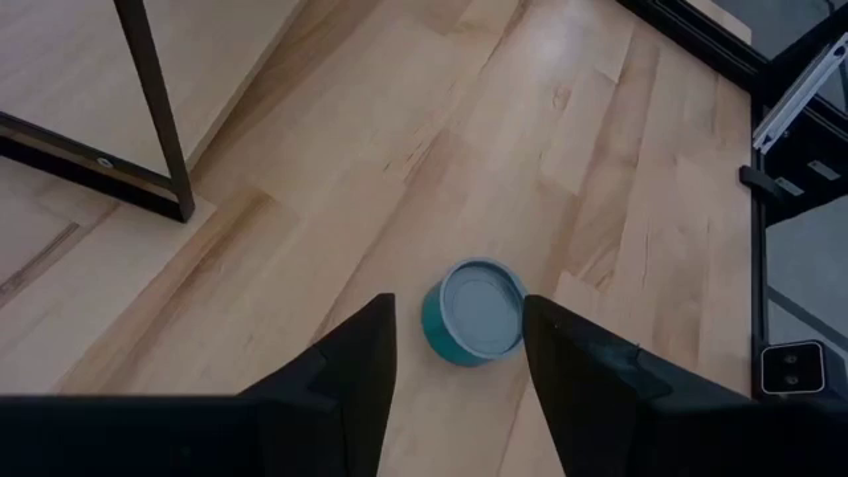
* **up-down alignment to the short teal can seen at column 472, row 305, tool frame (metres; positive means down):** +0.08
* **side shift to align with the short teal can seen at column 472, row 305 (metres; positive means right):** +0.02
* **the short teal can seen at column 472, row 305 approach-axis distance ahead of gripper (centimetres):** 15
